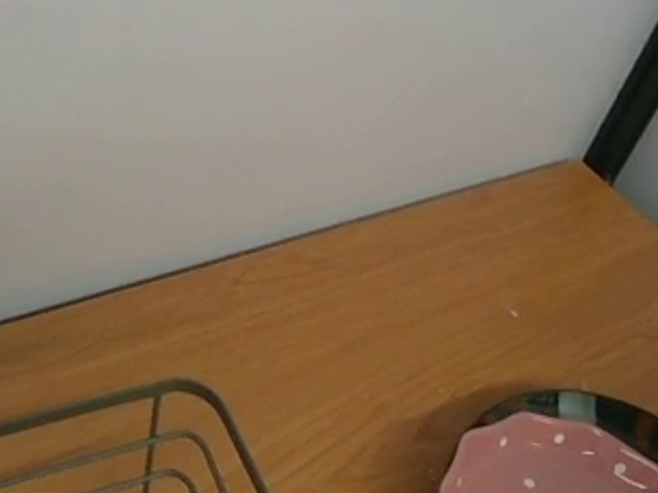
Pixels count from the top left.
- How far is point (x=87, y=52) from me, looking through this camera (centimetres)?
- It's roughly 46.2 centimetres from the lens.
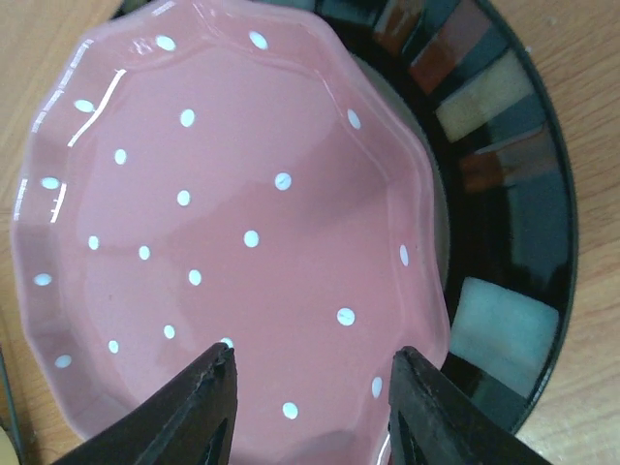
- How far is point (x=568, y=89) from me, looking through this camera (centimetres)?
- It's roughly 11.2 centimetres from the lens.
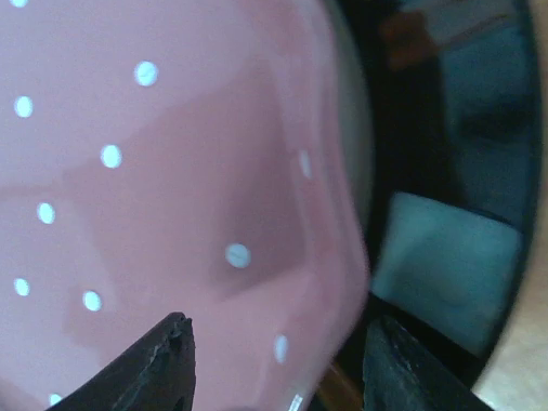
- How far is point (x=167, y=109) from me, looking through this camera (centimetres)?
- It's roughly 10.6 centimetres from the lens.
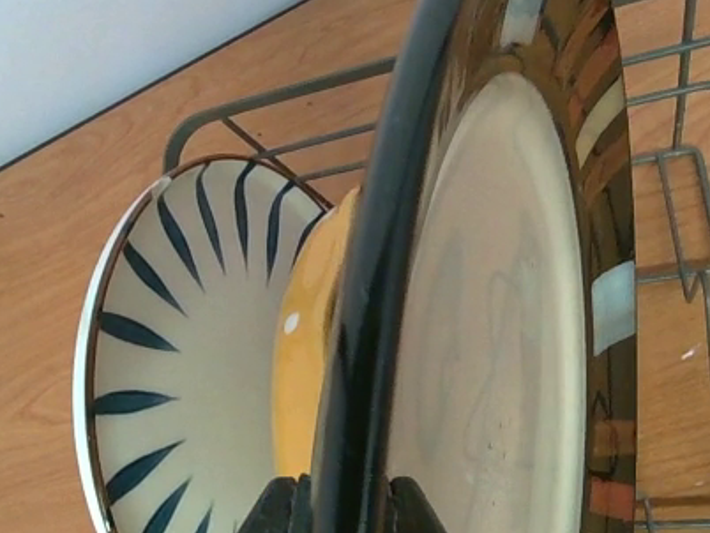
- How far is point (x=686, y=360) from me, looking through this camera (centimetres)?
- It's roughly 32.0 centimetres from the lens.
